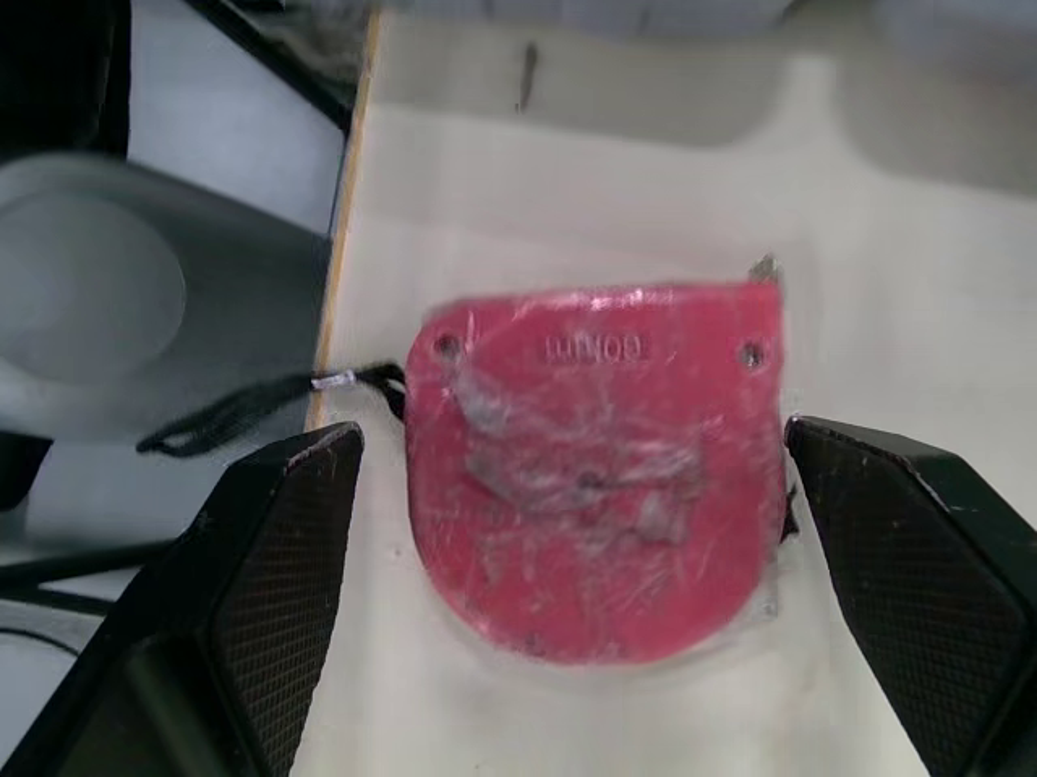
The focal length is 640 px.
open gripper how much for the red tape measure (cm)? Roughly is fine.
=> 5
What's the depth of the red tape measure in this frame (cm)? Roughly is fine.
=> 9
